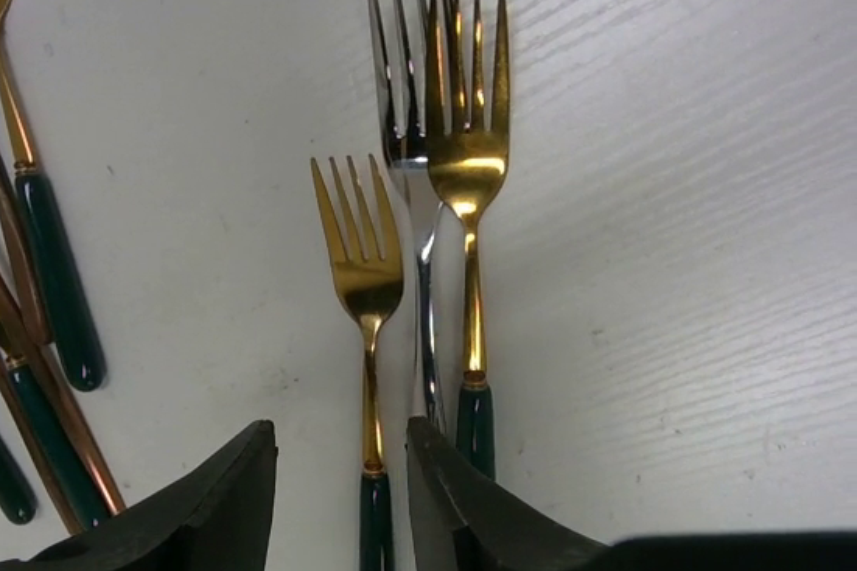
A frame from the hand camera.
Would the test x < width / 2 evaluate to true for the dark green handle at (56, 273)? Yes
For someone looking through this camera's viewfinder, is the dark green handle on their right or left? Left
